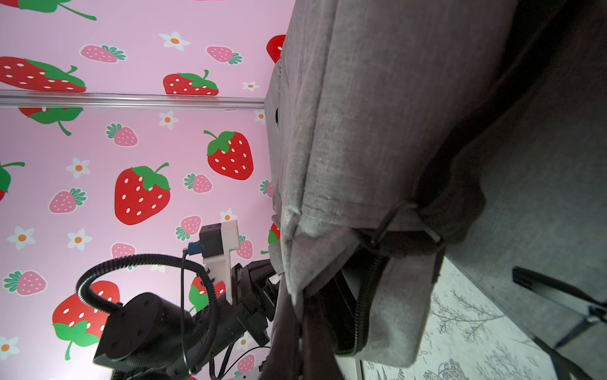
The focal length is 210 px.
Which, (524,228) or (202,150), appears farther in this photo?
(202,150)

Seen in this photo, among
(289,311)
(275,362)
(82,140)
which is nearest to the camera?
(275,362)

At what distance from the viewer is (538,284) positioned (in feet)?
0.350

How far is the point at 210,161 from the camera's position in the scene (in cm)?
80.9

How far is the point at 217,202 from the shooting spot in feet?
2.657

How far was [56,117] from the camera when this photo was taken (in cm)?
67.7

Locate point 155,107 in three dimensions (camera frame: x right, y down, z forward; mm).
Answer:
(-518, -266, 763)

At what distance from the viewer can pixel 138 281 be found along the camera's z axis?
2.366ft

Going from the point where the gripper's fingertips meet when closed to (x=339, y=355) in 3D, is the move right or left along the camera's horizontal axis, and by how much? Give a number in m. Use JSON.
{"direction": "right", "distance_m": 0.018}

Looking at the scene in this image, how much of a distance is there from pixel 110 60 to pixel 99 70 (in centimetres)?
6.4

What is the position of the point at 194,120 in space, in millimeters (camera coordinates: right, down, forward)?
(-397, -231, 800)

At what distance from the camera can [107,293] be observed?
0.693m

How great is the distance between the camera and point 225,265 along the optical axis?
26.4 cm

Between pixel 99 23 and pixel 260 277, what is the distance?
60.2 centimetres

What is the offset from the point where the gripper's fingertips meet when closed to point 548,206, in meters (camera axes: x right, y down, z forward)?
(0.116, -0.042, 0.004)

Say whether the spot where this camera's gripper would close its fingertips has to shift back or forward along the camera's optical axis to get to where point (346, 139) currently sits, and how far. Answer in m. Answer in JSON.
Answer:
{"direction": "back", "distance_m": 0.028}

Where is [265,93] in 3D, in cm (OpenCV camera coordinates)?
(-13.3, -33.4, 81.7)

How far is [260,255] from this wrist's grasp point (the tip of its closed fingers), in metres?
0.795

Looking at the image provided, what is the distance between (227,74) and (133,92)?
1.089 feet

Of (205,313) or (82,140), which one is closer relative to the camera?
(205,313)

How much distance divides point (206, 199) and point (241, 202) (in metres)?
0.129

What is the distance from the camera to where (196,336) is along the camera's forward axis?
0.240 meters

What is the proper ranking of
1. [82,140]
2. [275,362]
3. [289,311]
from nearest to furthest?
[275,362] < [289,311] < [82,140]

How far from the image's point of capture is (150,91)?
0.719 m

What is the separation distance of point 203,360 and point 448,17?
1.091 ft

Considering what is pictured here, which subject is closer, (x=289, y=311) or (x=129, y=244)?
(x=289, y=311)

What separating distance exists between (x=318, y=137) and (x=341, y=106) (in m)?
0.012
